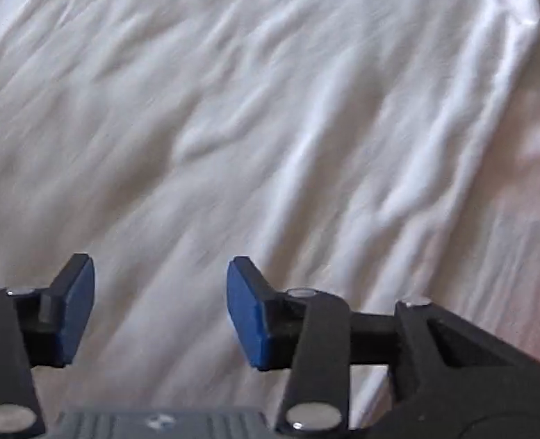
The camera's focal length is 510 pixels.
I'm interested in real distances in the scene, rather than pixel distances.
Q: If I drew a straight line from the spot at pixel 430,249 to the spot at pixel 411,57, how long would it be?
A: ~98 mm
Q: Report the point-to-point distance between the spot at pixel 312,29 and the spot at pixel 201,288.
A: ~139 mm
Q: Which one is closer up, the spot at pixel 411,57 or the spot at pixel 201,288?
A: the spot at pixel 201,288
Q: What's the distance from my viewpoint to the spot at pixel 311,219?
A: ~225 mm
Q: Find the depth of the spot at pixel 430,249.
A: ~225 mm
